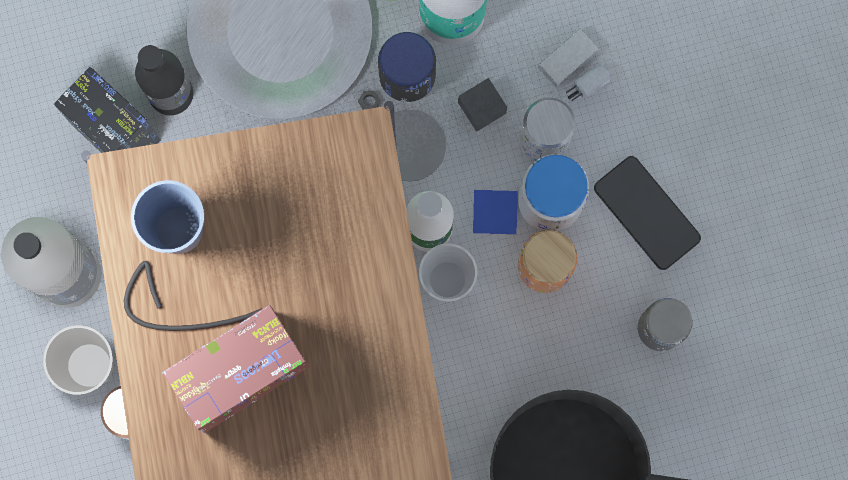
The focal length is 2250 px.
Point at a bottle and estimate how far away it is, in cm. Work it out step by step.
Location: (163, 80)
Endpoints: (142, 89), (183, 69)
Size in pixels = √((183 − 142)² + (89 − 69)²) = 46 px
Physical size ≈ 5.8 cm
Depth = focal length × physical size ÷ size in pixels = 2250 × 5.8 ÷ 46 = 283.7 cm
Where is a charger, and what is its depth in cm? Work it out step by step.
Location: (590, 82)
Endpoints: (568, 97), (607, 70)
Size in pixels = √((607 − 568)² + (97 − 70)²) = 47 px
Physical size ≈ 6.3 cm
Depth = focal length × physical size ÷ size in pixels = 2250 × 6.3 ÷ 47 = 301.6 cm
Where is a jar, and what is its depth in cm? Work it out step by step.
Location: (665, 324)
Endpoints: (648, 307), (682, 341)
Size in pixels = √((682 − 648)² + (341 − 307)²) = 48 px
Physical size ≈ 6.0 cm
Depth = focal length × physical size ÷ size in pixels = 2250 × 6.0 ÷ 48 = 281.2 cm
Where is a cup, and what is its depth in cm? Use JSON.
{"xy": [78, 360], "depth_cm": 292.0}
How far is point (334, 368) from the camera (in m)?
2.283
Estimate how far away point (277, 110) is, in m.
2.947
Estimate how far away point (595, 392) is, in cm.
292.0
